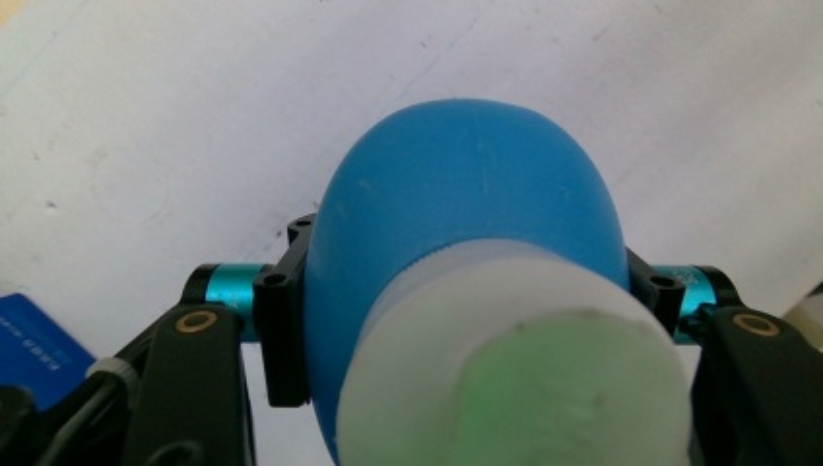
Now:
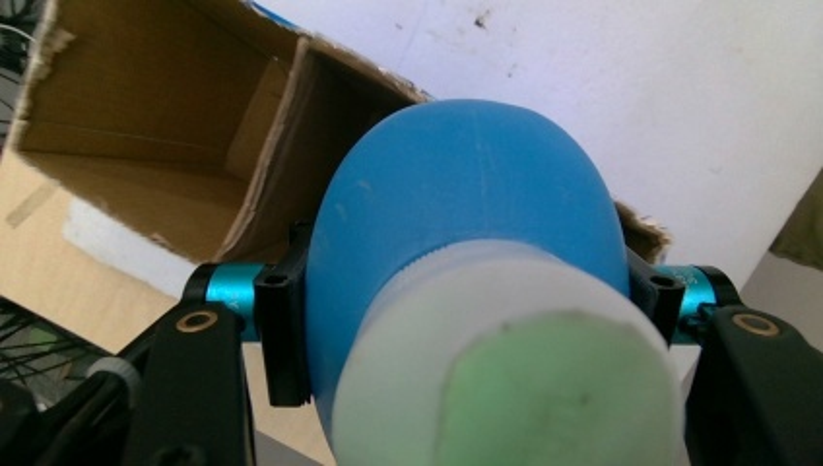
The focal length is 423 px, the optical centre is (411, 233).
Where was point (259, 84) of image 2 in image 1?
out of view
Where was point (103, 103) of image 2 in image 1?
out of view
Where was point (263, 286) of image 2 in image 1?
on the gripper
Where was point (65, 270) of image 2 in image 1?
out of view
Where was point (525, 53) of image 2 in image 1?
hidden
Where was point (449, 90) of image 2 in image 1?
hidden
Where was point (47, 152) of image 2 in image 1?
out of view
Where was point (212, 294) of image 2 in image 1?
on the gripper
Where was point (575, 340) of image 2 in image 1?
moved
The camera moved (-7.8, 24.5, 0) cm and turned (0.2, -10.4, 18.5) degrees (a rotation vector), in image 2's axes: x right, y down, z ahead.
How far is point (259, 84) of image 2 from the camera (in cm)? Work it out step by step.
Match in image 1: out of view, so can't triangulate
Estimated depth ≈ 32.1 cm
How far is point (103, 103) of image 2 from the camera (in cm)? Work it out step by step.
Match in image 1: out of view, so can't triangulate
Estimated depth ≈ 20.7 cm
